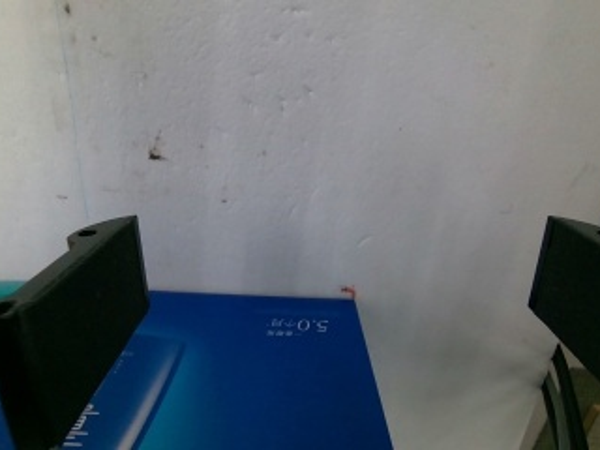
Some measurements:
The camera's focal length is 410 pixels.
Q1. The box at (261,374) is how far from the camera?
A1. Roughly 180 mm.

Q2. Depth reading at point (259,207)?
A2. Around 220 mm.

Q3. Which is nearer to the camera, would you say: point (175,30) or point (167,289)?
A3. The nearer one is point (175,30).

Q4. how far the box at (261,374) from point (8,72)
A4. 186 mm or so.

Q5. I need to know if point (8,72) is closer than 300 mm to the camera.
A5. yes

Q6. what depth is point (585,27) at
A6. Somewhere near 197 mm.

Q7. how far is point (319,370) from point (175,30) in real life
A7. 171 mm

